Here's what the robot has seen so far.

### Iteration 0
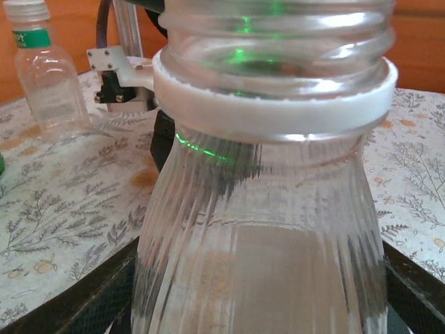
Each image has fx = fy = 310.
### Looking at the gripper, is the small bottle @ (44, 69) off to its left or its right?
Left


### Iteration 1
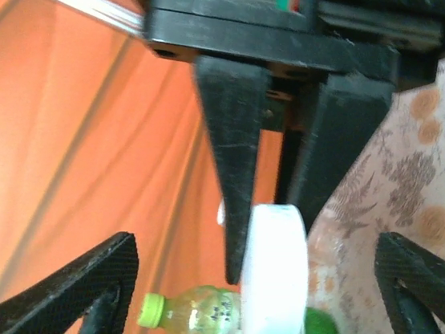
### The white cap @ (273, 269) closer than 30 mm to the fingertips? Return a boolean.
True


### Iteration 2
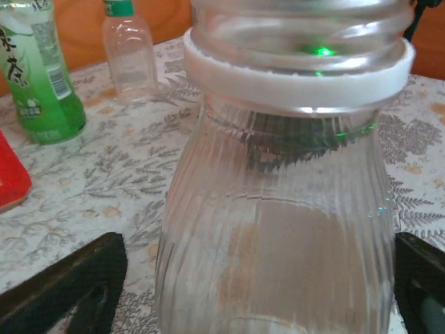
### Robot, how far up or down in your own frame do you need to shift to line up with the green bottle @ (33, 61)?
7 mm up

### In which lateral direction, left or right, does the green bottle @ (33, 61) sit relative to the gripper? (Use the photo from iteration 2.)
Left

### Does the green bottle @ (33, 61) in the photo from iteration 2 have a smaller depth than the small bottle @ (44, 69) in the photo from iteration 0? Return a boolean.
True

